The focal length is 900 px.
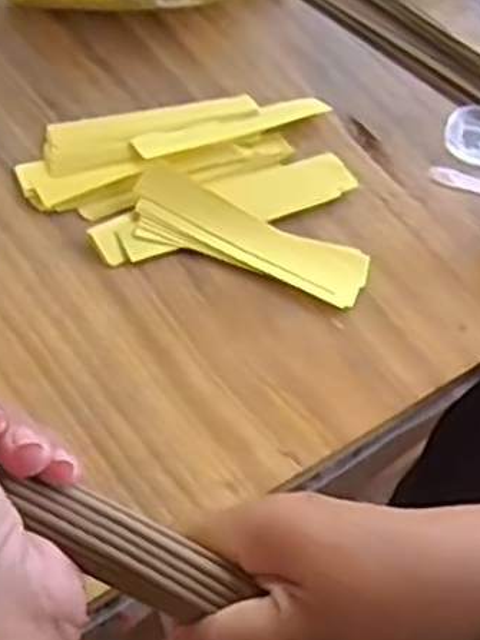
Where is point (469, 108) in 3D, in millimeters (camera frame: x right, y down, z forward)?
(127, -116, 519)

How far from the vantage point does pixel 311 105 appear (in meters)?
0.508

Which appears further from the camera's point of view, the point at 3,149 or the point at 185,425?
the point at 3,149

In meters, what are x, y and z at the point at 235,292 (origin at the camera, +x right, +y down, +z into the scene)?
(-0.002, -0.013, 0.437)

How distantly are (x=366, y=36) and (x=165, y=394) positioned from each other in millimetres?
270

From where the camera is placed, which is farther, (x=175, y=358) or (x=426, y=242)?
(x=426, y=242)

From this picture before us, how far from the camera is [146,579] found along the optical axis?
261 mm

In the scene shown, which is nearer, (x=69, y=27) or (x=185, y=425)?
(x=185, y=425)

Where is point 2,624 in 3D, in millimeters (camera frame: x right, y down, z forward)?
(-59, 76, 217)

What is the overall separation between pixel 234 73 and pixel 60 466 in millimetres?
328

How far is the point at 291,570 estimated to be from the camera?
0.262 metres

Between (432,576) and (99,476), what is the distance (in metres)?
0.163

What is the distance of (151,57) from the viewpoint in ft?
1.720

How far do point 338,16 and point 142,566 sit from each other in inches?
15.78

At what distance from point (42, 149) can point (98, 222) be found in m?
0.058

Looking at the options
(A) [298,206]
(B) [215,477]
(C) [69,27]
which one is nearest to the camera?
(B) [215,477]

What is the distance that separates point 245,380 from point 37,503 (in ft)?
0.566

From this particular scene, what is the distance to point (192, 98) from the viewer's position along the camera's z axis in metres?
0.510

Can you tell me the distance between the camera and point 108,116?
48.7 centimetres

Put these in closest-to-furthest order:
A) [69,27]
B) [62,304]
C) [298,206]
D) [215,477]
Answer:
[215,477] → [62,304] → [298,206] → [69,27]

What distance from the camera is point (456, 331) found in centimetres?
44.1

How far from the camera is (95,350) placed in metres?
0.409

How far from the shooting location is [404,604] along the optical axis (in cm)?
25.5
